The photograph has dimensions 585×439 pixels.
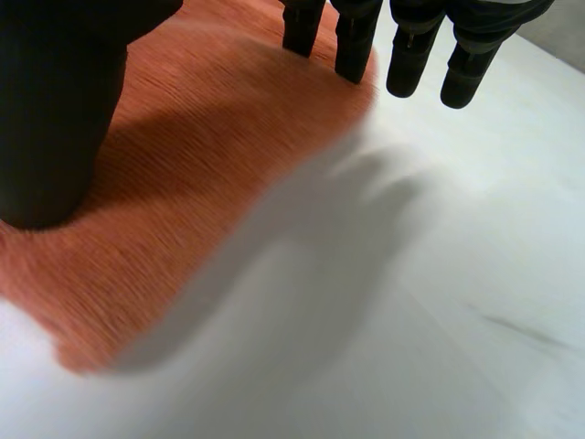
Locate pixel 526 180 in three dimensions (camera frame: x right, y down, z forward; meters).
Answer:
(0.164, -0.025, 0.247)

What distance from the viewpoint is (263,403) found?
118mm

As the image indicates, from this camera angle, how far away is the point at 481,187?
227mm

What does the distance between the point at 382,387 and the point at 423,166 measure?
0.143m

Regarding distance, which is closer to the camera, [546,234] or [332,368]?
[332,368]

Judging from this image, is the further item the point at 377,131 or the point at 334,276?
the point at 377,131

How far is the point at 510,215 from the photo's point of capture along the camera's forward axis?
215 mm

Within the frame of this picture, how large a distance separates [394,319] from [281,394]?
5.7 cm

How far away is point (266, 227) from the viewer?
163 mm

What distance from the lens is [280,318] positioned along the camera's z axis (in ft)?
0.451

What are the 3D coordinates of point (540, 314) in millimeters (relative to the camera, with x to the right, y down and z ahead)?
(119, 46, 169)

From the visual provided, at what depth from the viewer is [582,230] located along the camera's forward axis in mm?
224

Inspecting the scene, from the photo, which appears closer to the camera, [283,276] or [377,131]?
[283,276]

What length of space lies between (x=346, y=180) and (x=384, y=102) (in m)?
0.104

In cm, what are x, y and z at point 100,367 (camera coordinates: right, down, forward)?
(-6.0, 4.8, 11.4)

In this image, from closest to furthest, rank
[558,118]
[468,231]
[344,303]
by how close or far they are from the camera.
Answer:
[344,303] < [468,231] < [558,118]

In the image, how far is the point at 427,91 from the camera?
0.302 m

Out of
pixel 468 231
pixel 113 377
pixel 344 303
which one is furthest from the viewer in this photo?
pixel 468 231

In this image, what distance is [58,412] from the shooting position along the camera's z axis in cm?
10.5

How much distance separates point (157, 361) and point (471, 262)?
151 millimetres

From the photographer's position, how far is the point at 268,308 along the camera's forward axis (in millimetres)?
139

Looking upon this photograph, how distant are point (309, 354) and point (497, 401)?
74 mm

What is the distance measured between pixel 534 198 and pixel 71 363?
0.266 m
